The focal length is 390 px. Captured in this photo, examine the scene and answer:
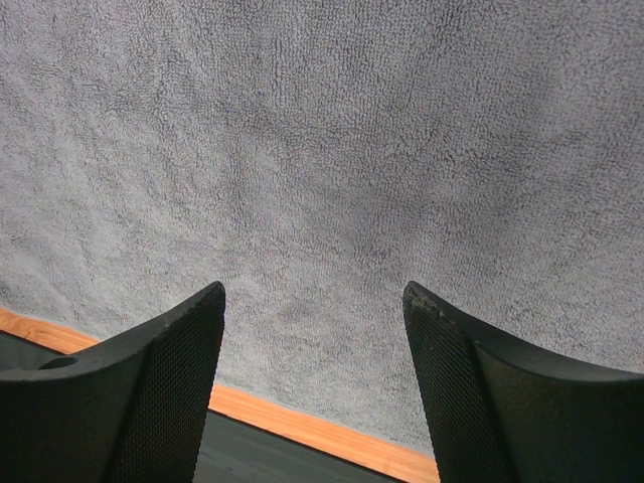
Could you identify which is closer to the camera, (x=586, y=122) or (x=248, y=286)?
(x=586, y=122)

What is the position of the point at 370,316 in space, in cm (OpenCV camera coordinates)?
(2.7, 3.9, 20.0)

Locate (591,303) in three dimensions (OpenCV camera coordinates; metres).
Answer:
(0.114, 0.027, 0.161)

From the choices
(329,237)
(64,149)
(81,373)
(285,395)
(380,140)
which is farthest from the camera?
(285,395)

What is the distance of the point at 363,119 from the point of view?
155 mm

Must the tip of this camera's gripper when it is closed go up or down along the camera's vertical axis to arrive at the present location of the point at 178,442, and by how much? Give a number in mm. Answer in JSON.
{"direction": "down", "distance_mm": 32}

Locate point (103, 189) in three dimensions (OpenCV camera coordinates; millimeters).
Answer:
(-121, -28, 218)

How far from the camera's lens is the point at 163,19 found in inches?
6.39

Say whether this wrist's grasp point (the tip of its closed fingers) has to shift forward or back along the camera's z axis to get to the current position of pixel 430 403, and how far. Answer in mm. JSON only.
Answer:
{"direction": "back", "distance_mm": 32}

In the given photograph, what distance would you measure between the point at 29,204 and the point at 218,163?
0.489 feet

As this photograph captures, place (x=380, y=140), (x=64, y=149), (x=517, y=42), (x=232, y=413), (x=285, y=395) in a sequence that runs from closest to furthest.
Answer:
(x=517, y=42) → (x=380, y=140) → (x=64, y=149) → (x=285, y=395) → (x=232, y=413)

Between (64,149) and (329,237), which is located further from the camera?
(64,149)

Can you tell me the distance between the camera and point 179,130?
184 millimetres

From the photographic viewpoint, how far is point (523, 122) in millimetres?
138

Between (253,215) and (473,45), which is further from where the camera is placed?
(253,215)

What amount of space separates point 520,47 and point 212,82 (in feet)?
0.394

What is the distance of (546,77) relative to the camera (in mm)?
129

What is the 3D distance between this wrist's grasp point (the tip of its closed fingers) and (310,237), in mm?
46

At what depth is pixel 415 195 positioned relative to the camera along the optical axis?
0.162m

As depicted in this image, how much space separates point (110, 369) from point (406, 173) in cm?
12.7

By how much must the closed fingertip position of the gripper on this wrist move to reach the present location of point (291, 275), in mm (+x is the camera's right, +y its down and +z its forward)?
(-13, -2, 55)

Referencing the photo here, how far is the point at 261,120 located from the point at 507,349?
13.1cm

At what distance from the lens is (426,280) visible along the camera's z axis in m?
0.180

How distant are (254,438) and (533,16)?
29.7cm

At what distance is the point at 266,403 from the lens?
0.874ft

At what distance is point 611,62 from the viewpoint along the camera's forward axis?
0.403 ft

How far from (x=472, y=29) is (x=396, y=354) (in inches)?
6.06
